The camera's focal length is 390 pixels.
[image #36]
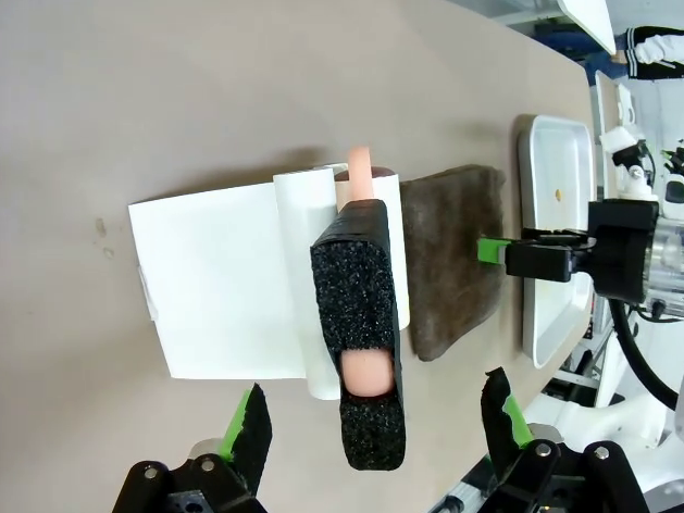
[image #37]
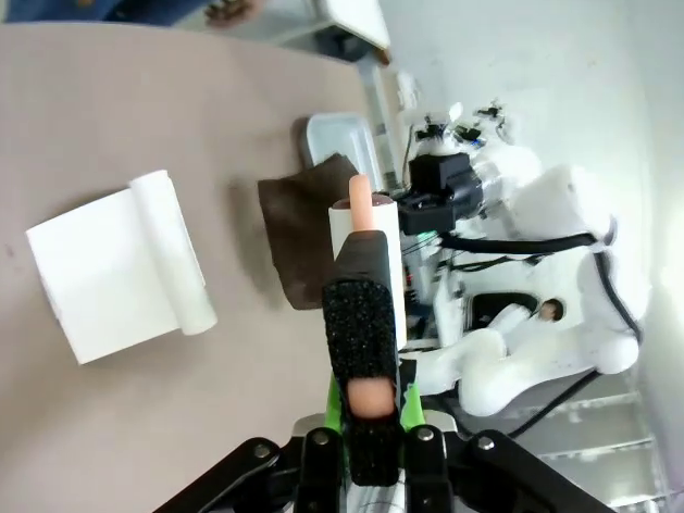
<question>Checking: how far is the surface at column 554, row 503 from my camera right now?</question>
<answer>6.5 cm</answer>
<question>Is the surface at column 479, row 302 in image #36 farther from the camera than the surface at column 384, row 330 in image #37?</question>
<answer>yep</answer>
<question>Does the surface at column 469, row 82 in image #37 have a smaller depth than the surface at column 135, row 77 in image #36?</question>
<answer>nope</answer>
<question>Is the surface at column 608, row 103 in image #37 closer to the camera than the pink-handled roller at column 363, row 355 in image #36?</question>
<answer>nope</answer>
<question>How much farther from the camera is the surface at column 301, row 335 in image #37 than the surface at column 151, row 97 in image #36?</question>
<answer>35.1 cm</answer>
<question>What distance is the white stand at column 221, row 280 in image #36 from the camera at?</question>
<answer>19.0 cm</answer>
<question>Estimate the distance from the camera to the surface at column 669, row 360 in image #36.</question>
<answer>252.7 cm</answer>
